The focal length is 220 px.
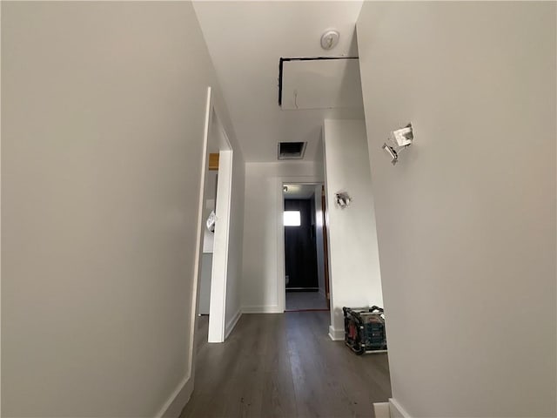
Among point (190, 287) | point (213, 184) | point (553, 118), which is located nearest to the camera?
point (553, 118)

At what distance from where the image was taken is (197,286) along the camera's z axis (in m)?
1.39

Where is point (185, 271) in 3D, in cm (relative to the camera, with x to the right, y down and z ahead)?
(-52, 35, 122)

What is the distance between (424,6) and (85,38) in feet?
3.56

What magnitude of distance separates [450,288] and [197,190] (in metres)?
1.35

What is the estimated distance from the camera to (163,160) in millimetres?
975

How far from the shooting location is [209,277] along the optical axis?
330 cm

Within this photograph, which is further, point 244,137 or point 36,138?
point 244,137

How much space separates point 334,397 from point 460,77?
1569 millimetres

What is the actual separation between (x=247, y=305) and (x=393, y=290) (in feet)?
8.51

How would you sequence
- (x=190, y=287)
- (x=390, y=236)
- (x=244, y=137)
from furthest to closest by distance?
(x=244, y=137)
(x=190, y=287)
(x=390, y=236)

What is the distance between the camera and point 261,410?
3.70ft

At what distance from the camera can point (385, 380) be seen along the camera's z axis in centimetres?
141

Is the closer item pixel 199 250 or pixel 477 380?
pixel 477 380

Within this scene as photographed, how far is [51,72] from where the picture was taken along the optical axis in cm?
49

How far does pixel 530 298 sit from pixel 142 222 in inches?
43.9

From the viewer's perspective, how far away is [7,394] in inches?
15.6

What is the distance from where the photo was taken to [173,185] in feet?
3.57

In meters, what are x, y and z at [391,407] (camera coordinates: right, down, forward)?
(0.54, 0.94, 1.04)

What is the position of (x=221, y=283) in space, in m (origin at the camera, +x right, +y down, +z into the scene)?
(-0.57, 0.74, 2.18)

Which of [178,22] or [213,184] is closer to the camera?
[178,22]

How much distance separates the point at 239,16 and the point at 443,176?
1520 millimetres

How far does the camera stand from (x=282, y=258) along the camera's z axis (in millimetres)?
3326
